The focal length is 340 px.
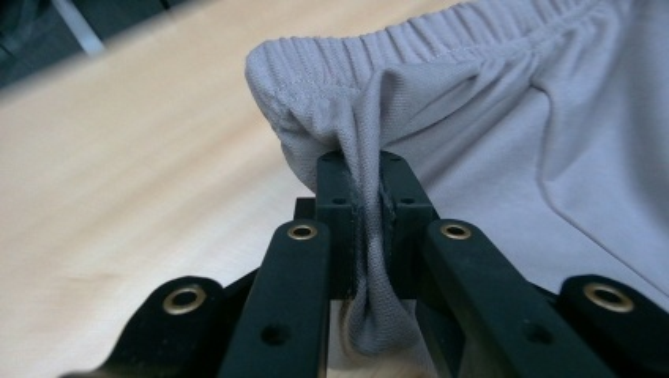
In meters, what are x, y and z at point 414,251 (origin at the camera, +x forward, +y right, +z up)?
(0.086, 0.020, -0.016)

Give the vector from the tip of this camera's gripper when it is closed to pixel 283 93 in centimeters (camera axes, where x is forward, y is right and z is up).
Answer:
(1.9, -2.4, 3.1)

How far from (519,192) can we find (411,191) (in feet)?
0.46

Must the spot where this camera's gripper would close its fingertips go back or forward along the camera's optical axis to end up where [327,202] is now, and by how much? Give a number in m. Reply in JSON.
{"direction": "back", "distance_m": 0.024}

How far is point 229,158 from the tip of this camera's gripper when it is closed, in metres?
0.15

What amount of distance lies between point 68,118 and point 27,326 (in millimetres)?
160

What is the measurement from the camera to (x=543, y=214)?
195 mm

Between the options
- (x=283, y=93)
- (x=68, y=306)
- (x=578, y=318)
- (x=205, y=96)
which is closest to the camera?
(x=578, y=318)

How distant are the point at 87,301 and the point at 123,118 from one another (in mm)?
141

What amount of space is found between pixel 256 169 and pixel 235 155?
2.0 cm

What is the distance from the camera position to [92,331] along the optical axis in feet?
0.59

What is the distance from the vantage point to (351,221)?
8.3cm

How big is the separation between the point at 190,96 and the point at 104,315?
0.549ft

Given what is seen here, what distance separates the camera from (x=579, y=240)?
189mm

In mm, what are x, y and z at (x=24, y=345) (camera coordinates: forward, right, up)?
(178, -162, -82)

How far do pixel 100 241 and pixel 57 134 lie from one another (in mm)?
111

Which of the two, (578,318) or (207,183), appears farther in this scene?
(207,183)

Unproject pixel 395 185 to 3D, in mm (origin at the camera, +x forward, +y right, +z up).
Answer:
(92, 16, 1)

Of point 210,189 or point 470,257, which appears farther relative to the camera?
point 210,189

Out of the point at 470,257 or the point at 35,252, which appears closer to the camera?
the point at 470,257

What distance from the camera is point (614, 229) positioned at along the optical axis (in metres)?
0.19

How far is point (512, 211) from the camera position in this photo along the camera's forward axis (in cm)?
19.4

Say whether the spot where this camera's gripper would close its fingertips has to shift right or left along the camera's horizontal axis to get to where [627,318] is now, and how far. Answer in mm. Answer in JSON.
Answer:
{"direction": "right", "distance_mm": 42}

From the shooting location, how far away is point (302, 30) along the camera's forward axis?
12.35 inches

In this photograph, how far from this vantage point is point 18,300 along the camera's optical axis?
0.627 ft

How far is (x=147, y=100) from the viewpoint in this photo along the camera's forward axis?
0.895ft

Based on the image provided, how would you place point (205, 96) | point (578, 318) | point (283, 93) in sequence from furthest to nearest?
1. point (205, 96)
2. point (283, 93)
3. point (578, 318)
